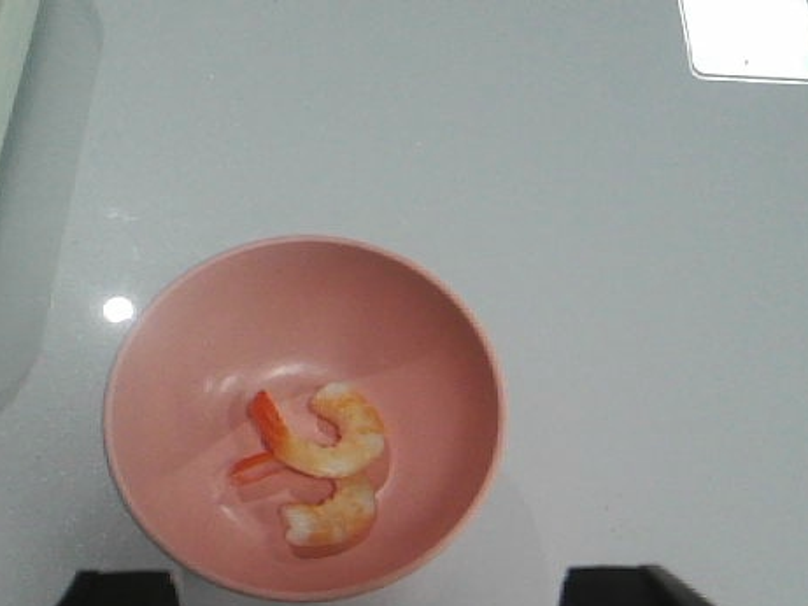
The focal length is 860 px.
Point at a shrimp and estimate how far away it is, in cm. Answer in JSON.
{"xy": [342, 517], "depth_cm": 31.9}
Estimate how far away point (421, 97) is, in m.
0.427
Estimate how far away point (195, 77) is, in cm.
42.9
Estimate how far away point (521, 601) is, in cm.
32.3
